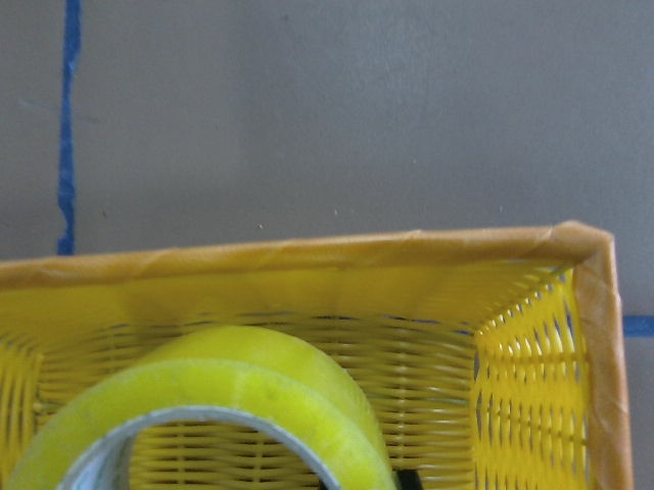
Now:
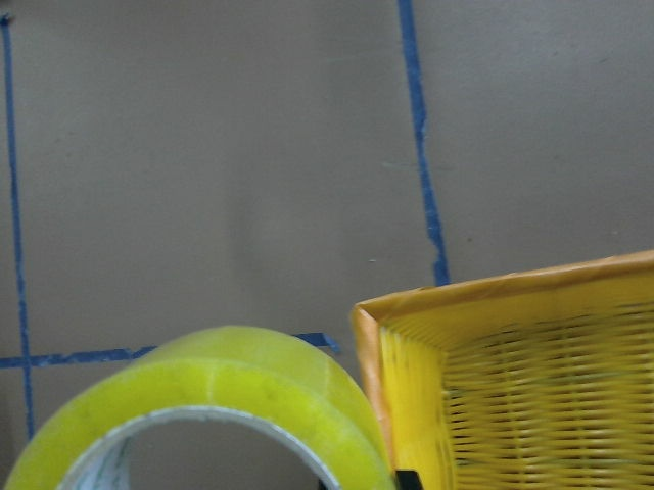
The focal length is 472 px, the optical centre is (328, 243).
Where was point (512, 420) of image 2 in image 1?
hidden
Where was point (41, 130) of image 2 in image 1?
out of view
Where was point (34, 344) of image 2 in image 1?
out of view
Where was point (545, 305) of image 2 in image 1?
[131, 306]
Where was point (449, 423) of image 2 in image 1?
hidden
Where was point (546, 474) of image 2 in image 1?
out of view
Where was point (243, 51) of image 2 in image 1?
out of view
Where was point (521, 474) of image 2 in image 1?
out of view
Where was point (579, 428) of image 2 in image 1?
[181, 460]
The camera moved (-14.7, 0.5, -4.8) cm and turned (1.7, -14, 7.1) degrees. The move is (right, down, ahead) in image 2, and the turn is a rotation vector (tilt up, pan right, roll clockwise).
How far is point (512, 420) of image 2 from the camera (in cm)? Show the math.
Same point in image 1: hidden, so can't triangulate
Depth ≈ 28.8 cm
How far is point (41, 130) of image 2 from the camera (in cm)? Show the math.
Same point in image 1: out of view, so can't triangulate
Depth ≈ 46.2 cm
